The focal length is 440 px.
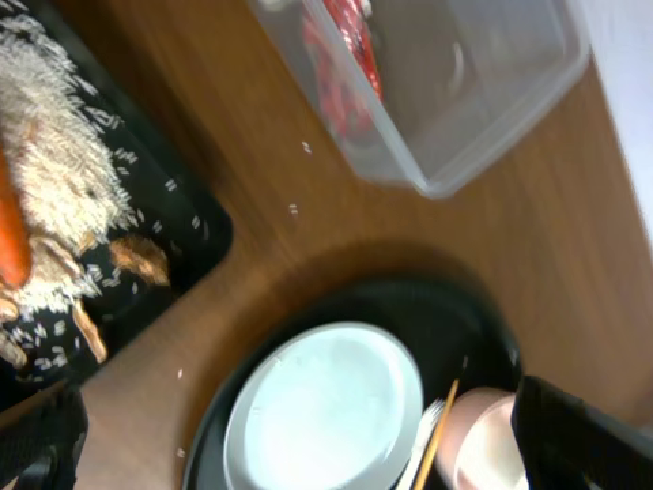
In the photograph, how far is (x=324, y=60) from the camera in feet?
0.914

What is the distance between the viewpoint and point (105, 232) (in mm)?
290

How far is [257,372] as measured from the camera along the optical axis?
344mm

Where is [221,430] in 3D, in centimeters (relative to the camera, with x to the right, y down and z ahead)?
(-8.3, 14.6, 34.1)

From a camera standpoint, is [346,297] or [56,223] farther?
[346,297]

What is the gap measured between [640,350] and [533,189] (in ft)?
1.003

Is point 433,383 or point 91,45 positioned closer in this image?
point 91,45

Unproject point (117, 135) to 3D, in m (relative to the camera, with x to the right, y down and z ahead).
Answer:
(-0.139, -0.073, 0.285)

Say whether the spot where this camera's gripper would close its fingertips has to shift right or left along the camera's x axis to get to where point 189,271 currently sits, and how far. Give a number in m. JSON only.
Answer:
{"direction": "left", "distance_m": 0.093}

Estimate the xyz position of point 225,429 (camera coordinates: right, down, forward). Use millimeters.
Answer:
(-80, 145, 343)

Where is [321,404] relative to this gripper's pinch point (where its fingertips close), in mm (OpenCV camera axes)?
(1, 106, 291)

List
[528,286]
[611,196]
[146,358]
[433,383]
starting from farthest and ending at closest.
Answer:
[611,196] → [528,286] → [433,383] → [146,358]

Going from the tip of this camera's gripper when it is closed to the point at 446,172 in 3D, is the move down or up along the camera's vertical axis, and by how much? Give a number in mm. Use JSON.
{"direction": "up", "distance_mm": 81}

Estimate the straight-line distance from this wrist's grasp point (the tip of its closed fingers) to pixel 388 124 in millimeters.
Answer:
207

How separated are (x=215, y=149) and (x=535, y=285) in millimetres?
372

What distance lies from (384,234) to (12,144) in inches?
11.14

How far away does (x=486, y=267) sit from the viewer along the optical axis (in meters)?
0.457

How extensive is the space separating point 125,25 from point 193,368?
9.74 inches

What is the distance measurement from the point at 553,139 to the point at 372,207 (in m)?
0.232

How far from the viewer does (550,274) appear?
502 mm

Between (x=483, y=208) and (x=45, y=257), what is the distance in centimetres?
37.9

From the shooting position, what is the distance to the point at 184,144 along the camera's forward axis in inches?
12.22

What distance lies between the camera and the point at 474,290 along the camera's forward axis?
0.453 m

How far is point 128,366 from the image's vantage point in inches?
12.33

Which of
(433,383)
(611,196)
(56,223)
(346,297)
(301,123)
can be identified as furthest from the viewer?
(611,196)

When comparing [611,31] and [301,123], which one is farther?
[611,31]

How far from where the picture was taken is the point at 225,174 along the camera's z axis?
326 mm
